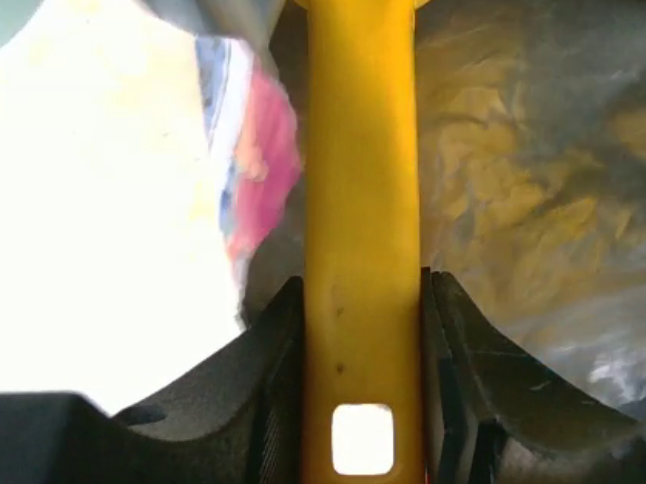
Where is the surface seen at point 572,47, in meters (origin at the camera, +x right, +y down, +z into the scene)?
(0.072, -0.056, 0.183)

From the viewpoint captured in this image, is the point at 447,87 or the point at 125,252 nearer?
the point at 447,87

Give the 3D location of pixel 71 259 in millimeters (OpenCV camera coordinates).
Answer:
(-101, 7, 279)

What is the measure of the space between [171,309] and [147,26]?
119 millimetres

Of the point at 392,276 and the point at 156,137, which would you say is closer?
the point at 392,276

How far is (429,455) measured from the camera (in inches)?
4.60

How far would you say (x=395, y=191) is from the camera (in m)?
0.125

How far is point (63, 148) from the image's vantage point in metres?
0.276

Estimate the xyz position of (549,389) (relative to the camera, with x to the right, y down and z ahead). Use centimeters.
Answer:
(3.0, 2.0, 8.7)

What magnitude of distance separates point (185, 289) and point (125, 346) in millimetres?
33

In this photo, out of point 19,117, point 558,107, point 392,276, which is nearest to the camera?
point 392,276

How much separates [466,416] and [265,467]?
0.025 meters

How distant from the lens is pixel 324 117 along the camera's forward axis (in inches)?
5.04

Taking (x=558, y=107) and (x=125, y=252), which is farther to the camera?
(x=125, y=252)

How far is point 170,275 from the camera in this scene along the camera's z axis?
28.7 cm

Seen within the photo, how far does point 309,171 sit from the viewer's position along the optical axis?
0.422ft

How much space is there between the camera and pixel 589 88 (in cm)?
17.9

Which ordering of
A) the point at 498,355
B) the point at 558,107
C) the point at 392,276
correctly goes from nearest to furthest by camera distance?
the point at 498,355, the point at 392,276, the point at 558,107

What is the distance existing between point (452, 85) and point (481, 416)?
130 millimetres

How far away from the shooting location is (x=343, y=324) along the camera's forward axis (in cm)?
11.8

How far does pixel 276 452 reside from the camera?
0.081 m

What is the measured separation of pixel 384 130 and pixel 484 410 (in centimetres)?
6.3

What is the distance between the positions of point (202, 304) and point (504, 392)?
0.217 metres
